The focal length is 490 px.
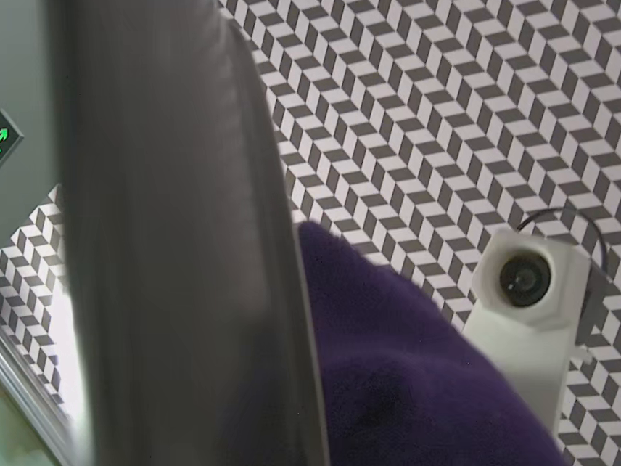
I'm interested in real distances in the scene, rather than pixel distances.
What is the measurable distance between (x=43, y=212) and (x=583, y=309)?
0.754 metres

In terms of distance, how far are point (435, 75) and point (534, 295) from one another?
0.523 m

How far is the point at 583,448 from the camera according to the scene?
70.8cm

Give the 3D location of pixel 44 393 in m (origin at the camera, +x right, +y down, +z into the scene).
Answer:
(-0.445, 0.251, 0.759)

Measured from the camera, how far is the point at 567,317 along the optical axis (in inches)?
7.55

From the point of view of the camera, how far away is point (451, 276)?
0.692 metres

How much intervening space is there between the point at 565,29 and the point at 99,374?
728 millimetres

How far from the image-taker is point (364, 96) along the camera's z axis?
67.3 centimetres

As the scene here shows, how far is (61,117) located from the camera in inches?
2.62

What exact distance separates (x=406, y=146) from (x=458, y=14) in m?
0.167

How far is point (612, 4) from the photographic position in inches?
25.66

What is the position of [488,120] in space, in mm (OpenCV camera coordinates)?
(225, -136, 671)

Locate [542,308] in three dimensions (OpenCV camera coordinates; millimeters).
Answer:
(81, 25, 188)

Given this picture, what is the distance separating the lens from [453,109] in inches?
26.38

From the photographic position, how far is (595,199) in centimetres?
67.7

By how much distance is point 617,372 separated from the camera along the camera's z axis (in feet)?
2.278
